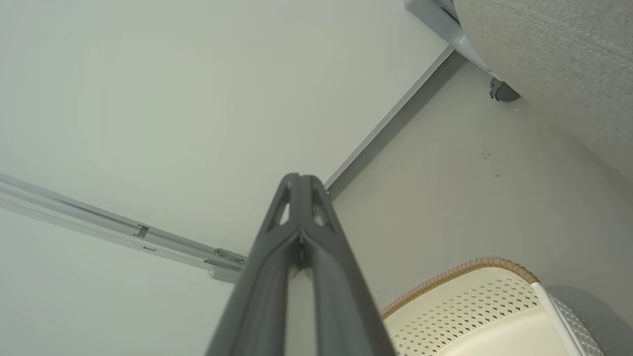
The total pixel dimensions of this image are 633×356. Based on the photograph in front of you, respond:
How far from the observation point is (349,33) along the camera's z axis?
28.25 inches

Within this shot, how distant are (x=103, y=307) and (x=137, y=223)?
0.30 m

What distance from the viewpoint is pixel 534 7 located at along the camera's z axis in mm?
275

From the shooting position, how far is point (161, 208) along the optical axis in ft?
3.27

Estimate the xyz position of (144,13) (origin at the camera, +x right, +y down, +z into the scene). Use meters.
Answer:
(-0.367, -0.350, 0.638)

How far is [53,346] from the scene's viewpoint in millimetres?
699

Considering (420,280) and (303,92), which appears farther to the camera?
(303,92)

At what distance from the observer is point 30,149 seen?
0.81 meters

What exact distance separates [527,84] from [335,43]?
477 millimetres

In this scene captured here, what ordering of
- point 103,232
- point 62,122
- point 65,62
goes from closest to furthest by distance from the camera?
point 65,62, point 62,122, point 103,232

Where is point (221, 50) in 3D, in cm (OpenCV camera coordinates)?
(-21.7, -29.1, 70.9)

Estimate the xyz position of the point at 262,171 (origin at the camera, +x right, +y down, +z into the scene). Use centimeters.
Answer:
(-15.8, -1.9, 94.1)

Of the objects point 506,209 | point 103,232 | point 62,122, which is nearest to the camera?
point 506,209

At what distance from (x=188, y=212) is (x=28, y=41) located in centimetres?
60.8

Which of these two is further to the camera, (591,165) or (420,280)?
(420,280)

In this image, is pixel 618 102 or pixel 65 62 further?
pixel 65 62

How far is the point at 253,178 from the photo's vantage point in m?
0.96

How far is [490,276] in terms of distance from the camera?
1.429ft

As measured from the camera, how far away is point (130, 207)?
3.217 ft

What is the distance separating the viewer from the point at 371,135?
0.90 m

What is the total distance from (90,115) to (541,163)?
0.98m

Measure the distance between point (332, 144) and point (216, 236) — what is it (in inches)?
20.68

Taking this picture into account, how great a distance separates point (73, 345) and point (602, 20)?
1021 millimetres
